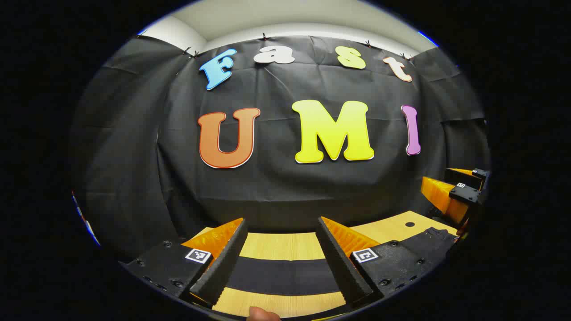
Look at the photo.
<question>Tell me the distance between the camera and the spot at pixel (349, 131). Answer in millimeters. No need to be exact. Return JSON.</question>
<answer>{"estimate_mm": 525}</answer>
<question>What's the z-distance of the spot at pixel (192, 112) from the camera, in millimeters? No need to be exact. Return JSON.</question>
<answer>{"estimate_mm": 575}</answer>
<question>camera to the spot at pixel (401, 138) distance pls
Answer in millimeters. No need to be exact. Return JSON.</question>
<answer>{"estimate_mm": 507}</answer>
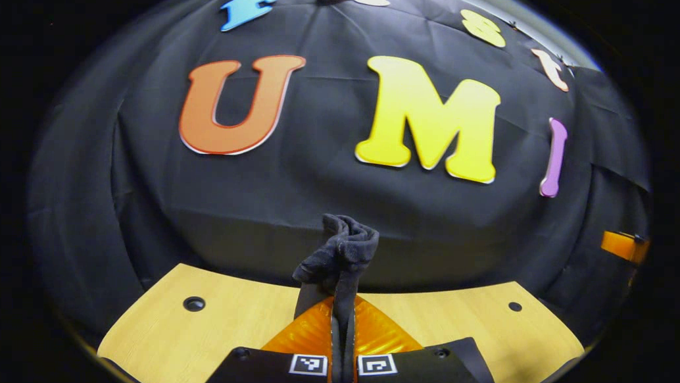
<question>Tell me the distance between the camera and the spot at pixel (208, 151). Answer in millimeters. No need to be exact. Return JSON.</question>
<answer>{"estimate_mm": 401}</answer>
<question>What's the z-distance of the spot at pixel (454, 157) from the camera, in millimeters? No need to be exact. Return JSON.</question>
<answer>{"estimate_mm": 402}</answer>
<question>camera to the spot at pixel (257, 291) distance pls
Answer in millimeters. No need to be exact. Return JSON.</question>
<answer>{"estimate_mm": 407}</answer>
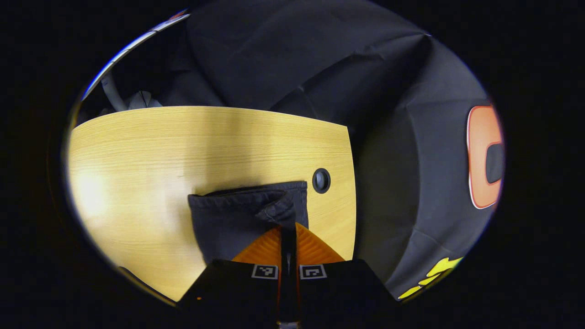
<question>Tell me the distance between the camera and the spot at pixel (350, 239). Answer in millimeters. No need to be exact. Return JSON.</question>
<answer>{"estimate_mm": 372}</answer>
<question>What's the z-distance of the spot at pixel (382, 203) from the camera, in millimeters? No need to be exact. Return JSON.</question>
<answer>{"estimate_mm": 319}</answer>
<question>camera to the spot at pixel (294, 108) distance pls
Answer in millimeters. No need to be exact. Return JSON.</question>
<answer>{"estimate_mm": 554}</answer>
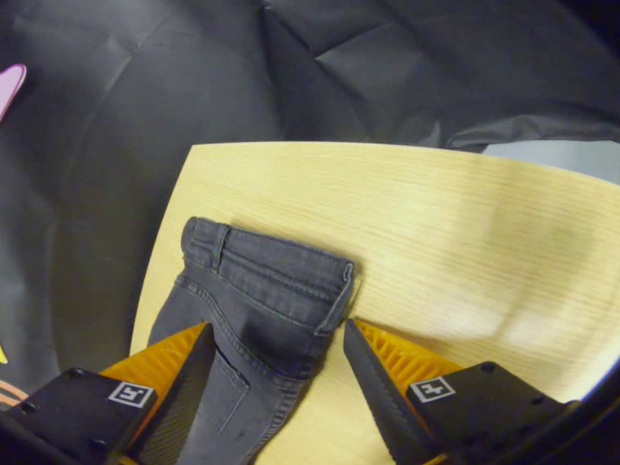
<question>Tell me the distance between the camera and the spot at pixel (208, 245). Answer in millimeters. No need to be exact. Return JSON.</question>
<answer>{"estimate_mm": 213}</answer>
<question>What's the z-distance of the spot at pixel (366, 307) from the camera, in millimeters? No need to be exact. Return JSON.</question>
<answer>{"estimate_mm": 143}</answer>
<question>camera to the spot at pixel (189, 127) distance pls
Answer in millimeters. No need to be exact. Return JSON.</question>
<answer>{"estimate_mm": 382}</answer>
